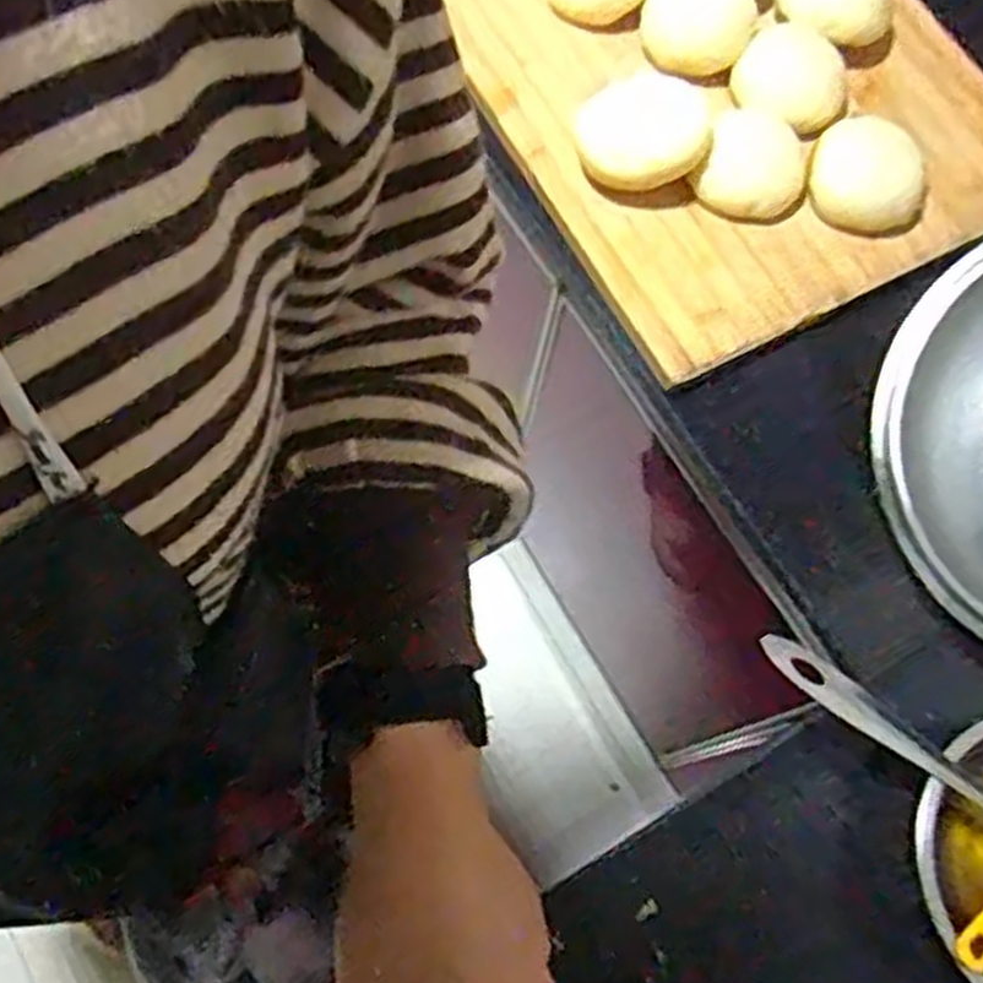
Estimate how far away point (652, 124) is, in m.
0.677
